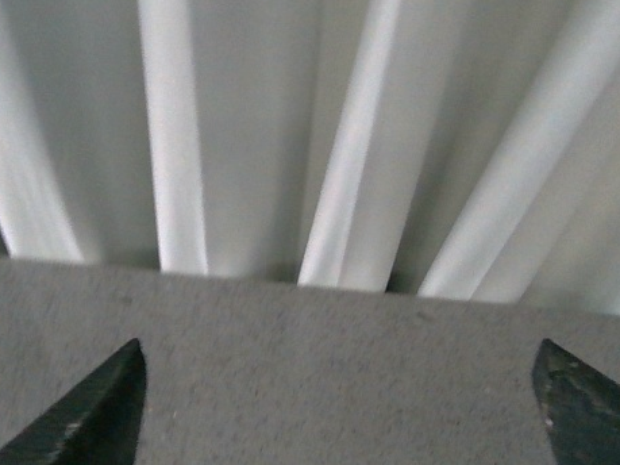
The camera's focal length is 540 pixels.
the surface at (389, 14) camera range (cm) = 31.4
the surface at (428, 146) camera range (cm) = 41.0
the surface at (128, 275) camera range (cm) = 51.6
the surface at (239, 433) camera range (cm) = 40.4
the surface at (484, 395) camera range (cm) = 45.6
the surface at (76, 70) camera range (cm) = 40.2
